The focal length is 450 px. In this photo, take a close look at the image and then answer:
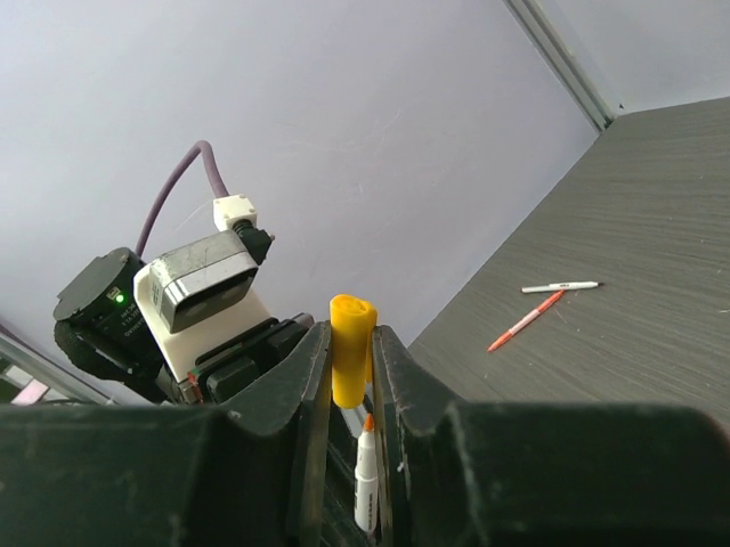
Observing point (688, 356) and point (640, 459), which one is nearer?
point (640, 459)

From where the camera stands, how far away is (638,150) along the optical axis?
719 millimetres

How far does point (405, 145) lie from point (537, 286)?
1.133 ft

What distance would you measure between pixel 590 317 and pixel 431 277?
36.3 centimetres

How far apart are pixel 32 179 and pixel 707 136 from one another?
3.278 feet

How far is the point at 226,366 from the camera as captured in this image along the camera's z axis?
21.5cm

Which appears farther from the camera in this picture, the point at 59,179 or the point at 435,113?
the point at 435,113

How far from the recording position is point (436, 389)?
8.9 cm

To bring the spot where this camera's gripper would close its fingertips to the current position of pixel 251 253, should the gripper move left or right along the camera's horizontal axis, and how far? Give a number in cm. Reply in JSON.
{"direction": "left", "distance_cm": 5.0}

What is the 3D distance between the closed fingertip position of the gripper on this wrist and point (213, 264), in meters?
0.079

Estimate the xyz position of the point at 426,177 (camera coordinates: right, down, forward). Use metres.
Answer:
(0.126, -0.190, 0.838)

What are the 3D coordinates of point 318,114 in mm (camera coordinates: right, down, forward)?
(-69, -282, 768)

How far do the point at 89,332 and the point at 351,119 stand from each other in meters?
0.631

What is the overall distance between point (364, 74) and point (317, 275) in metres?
0.362

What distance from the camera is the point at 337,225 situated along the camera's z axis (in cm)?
81.8

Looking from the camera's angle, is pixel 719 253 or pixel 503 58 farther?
pixel 503 58

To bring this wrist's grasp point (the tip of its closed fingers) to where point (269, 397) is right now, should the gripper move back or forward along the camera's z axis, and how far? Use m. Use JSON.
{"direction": "back", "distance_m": 0.065}

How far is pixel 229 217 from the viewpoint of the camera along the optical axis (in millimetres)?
227

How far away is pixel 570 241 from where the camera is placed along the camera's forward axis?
2.257 feet

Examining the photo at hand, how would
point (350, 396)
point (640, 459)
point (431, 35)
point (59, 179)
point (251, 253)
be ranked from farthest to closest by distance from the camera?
point (431, 35)
point (59, 179)
point (251, 253)
point (350, 396)
point (640, 459)

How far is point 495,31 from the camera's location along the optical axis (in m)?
0.808

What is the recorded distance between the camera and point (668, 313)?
18.79 inches

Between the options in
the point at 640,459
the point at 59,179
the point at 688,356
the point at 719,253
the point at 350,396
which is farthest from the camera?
the point at 59,179

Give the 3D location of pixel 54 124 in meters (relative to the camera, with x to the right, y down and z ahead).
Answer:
(-0.466, -0.236, 0.678)

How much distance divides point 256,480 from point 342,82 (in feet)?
2.623

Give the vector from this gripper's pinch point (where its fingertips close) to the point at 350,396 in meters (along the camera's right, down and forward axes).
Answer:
(-0.001, 0.022, 0.002)

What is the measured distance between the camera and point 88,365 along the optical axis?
0.261m
